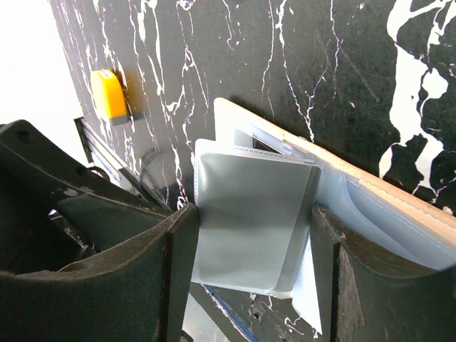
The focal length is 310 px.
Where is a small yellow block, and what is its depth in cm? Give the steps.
Pixel: (109, 100)
Opposite edges: (102, 70), (114, 125)
Apparent size = √((114 - 102)² + (125 - 70)²) = 56 px
Actual size ≈ 5.7 cm
Depth = focal length · actual size / apparent size = 310 · 5.7 / 56 = 31.6 cm
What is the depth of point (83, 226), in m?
0.178
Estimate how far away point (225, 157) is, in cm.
13.6
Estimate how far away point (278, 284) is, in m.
0.170
